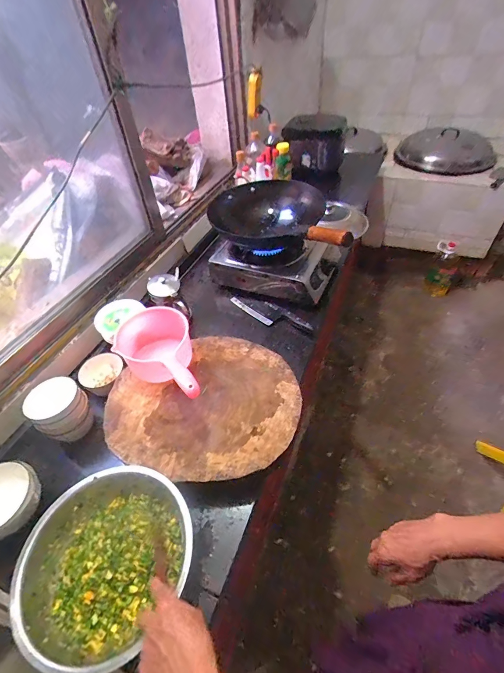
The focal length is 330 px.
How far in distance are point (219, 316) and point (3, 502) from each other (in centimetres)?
67.3

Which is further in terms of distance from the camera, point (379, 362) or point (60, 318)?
point (379, 362)

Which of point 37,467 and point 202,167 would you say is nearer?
point 37,467

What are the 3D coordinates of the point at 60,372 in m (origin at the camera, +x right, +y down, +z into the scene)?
(-0.470, 0.089, 0.807)

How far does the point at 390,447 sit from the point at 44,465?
1.29m

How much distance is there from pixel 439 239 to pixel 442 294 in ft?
1.10

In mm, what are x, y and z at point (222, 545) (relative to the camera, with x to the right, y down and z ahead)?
(-53, 381, 599)

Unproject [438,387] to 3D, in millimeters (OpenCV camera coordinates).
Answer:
(890, 243, 1568)

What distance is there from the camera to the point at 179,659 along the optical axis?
0.36m

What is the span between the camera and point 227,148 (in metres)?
1.32

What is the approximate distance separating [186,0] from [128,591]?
5.049ft

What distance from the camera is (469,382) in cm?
157.7

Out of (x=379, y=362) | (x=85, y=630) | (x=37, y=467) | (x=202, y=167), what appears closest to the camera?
(x=85, y=630)

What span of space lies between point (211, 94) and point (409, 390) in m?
1.50

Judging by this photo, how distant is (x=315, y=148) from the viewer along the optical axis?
1.48 m

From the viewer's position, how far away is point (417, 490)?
131.5cm

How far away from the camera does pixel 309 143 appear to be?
143.6 cm

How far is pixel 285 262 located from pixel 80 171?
77.9 cm

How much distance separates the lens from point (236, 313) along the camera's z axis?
1045 mm

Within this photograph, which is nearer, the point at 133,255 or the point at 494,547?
the point at 494,547

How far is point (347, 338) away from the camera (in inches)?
70.33

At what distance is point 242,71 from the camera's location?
112.8 cm

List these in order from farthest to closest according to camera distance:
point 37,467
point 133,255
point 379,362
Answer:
point 379,362 → point 133,255 → point 37,467
